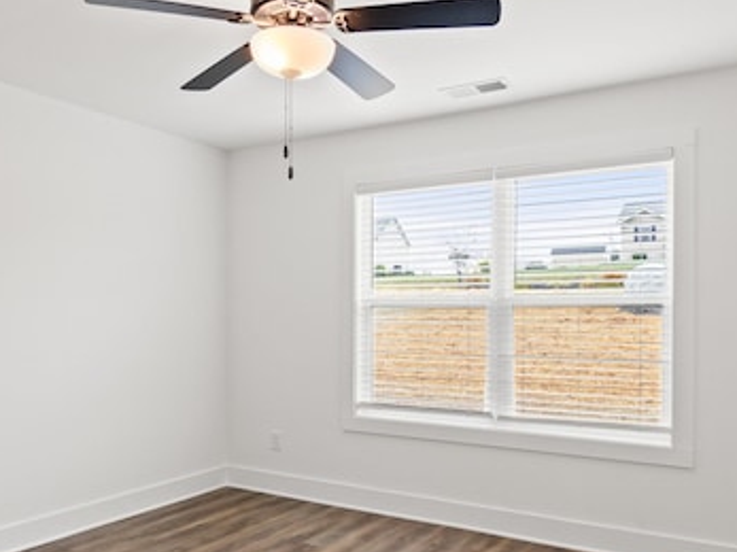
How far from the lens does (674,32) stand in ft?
10.7

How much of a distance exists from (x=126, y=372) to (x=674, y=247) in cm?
318

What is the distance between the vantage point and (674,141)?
151 inches

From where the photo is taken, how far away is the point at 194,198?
16.1 ft

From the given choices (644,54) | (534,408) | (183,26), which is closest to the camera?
(183,26)

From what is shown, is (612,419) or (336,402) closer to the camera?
(612,419)

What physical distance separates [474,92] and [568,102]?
0.53m

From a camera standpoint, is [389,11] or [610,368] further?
[610,368]

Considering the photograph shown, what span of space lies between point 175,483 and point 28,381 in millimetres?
1347

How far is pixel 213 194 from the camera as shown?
200 inches

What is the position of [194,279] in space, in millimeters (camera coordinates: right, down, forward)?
(-1228, 24, 4870)

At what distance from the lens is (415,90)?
3.92 m

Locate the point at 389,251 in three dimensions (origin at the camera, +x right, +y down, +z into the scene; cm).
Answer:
(13, -15, 470)

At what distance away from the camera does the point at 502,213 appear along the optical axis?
4301 mm

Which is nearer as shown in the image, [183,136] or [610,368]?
[610,368]

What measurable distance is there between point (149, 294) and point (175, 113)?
1144mm

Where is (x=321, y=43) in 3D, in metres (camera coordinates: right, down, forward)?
(-0.16, -0.73, 2.32)

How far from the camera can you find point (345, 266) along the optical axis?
15.5 feet

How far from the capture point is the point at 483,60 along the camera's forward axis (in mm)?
3515

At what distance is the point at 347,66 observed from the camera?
8.77 feet

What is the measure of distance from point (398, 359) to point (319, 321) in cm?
61

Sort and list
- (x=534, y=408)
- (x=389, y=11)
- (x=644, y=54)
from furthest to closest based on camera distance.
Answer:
(x=534, y=408) → (x=644, y=54) → (x=389, y=11)

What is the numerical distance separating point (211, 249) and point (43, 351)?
157cm
